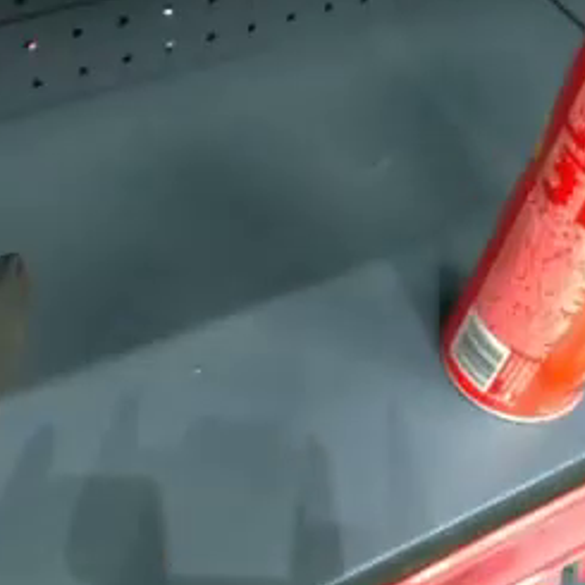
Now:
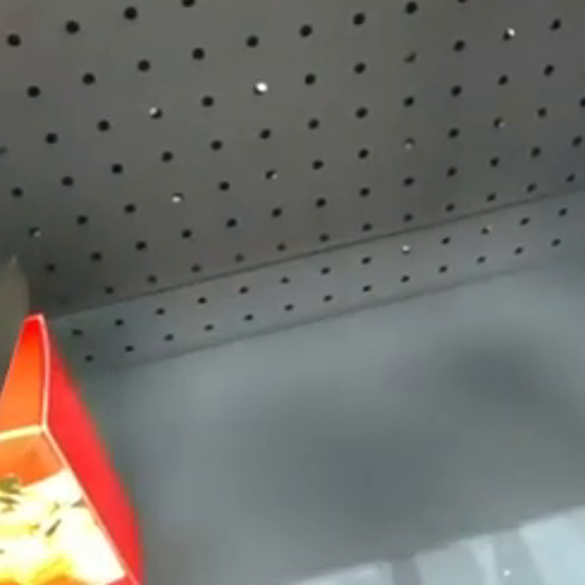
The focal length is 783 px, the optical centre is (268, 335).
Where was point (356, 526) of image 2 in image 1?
[30, 343]
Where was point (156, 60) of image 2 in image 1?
out of view
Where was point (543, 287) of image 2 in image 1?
[239, 77]
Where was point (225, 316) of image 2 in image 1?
out of view
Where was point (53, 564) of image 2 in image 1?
out of view
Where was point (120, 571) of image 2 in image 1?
out of view
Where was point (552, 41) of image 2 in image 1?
out of view
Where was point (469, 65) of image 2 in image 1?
out of view
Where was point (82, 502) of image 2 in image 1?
out of view
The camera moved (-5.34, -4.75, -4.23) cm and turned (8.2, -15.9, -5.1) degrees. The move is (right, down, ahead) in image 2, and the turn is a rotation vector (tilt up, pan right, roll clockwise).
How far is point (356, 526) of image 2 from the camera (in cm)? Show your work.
Same point in image 1: (30, 343)
Lens distortion: small
With the camera's turn undone = (30, 343) rotated by (-8.2, 15.9, 5.1) degrees = (248, 443)
Parallax in x = 248 - 356 = -108 px
Pixels from centre = 248 - 268 = -20 px
Depth = (focal length × move right - pixels from centre × move ahead) / parallax = (783 × (-5.34) - (-20) × (-4.23)) / (-108) = (-4181.22 - 84.6) / (-108) = -4265.82 / (-108) = 39.5 cm
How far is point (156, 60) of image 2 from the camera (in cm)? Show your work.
Same point in image 1: out of view, so can't triangulate
Depth by eye ≈ 35.5 cm
